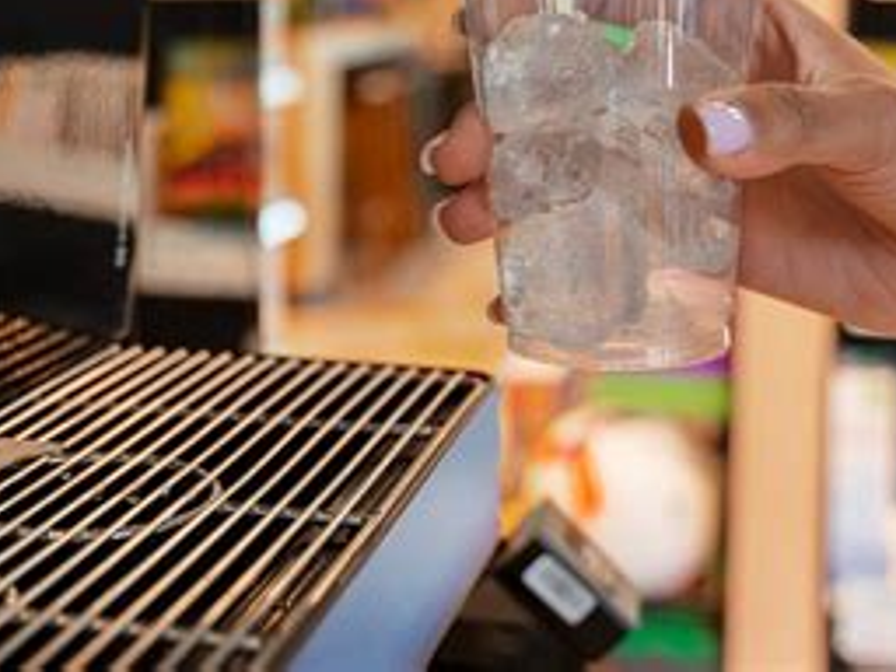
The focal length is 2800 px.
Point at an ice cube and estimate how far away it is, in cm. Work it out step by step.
Location: (575, 271)
Edge pixels: (509, 313), (638, 232)
Span in pixels = √((638 - 509)² + (313 - 232)²) = 152 px
Actual span ≈ 3.8 cm
Distance = focal length · actual span / span in pixels = 2800 · 3.8 / 152 = 70.0 cm
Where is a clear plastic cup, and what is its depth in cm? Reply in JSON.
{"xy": [607, 54], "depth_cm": 69.7}
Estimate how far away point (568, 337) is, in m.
0.70
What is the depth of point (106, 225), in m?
0.79
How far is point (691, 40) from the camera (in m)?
0.70
